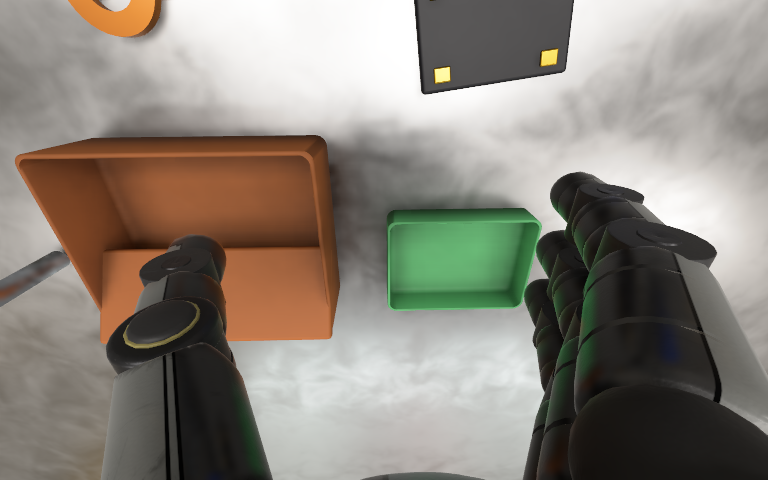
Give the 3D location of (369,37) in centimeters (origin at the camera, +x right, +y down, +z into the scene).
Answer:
(-1.2, -16.5, 25.1)

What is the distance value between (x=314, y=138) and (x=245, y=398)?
22.9cm

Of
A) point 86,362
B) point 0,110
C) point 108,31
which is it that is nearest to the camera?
point 108,31

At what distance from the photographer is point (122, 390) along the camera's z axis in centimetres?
7.6

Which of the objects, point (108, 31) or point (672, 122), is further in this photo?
point (672, 122)

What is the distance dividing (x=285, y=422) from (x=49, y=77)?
1.664 feet

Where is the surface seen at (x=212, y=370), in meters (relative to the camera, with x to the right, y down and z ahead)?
(-0.045, 0.034, 0.081)

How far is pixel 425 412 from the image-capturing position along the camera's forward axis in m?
0.49

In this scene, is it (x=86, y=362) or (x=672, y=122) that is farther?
(x=86, y=362)

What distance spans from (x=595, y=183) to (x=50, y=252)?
1.656 feet

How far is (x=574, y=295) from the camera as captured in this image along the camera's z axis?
11.4cm

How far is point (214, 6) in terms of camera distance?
0.787 feet

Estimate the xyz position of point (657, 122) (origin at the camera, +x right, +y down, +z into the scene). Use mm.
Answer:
(255, -109, 287)

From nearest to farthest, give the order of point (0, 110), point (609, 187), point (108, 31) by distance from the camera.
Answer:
point (609, 187) → point (108, 31) → point (0, 110)

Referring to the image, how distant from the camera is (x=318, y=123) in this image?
0.925 feet

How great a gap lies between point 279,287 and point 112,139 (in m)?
0.19

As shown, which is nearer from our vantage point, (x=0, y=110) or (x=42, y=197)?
(x=42, y=197)

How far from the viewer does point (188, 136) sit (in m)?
0.28

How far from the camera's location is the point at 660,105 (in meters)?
0.28

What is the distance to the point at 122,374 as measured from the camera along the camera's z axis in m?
0.08

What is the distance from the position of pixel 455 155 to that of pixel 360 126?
95 millimetres

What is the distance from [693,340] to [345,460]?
2.108 feet

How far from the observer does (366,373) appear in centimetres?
44.4
